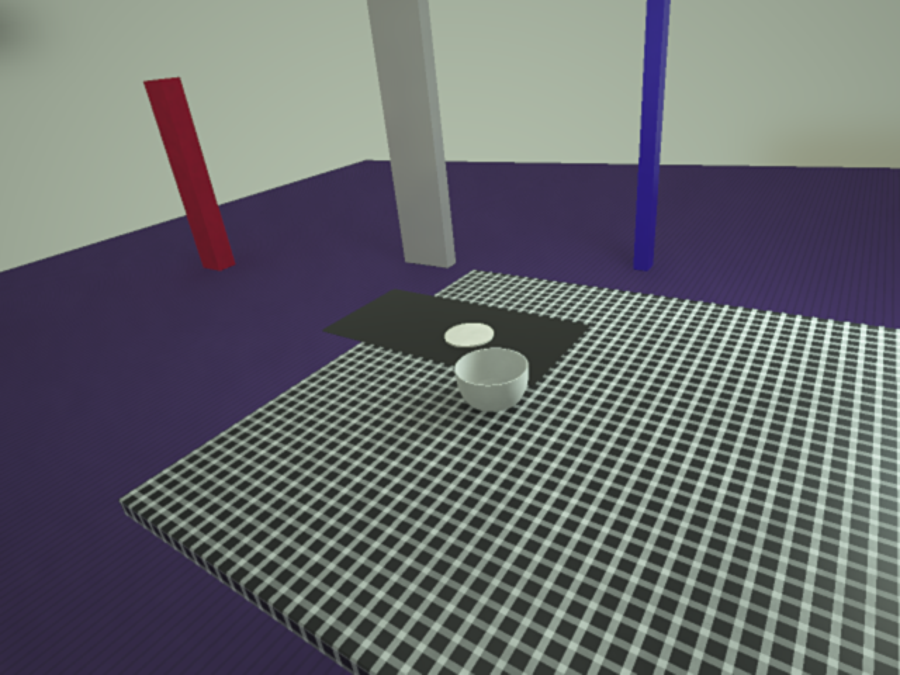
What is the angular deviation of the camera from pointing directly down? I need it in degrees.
63 deg
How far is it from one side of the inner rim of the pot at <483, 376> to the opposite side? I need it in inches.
4 in
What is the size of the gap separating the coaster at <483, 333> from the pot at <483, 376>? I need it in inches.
5 in
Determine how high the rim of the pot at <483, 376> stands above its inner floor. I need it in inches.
2 in
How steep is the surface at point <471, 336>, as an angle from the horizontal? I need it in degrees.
0 deg
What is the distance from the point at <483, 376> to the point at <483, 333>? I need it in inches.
7 in
